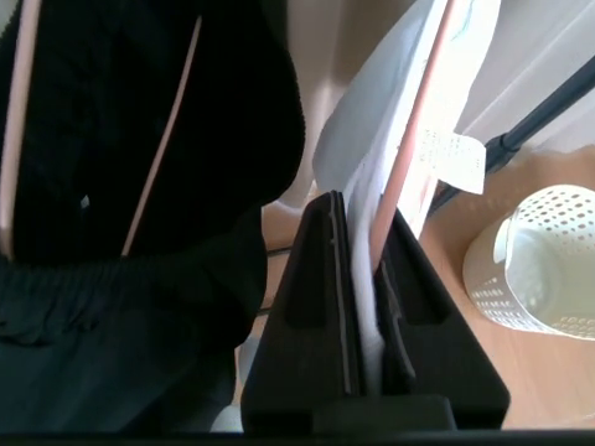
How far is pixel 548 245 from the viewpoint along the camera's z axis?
1.181 metres

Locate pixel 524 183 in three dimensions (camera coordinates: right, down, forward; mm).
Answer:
(763, -131, 1298)

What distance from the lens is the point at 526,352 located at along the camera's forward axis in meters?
1.171

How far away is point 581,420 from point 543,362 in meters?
0.183

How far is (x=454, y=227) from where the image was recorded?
4.162 ft

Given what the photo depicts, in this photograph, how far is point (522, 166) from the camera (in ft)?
4.318

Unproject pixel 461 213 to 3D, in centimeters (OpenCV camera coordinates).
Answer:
(53.7, -3.1, 127.9)

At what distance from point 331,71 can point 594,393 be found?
1.210 metres

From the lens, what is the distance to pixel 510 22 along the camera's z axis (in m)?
0.581

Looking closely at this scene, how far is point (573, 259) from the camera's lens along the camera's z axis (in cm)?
113.9

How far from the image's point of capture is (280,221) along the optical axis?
1267 mm

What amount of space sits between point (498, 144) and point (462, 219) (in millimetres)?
914

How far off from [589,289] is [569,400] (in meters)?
0.340

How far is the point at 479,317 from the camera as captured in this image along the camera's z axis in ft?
3.930

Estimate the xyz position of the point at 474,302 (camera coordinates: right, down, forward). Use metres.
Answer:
(0.538, 0.243, 1.187)

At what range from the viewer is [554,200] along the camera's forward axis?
1041 mm
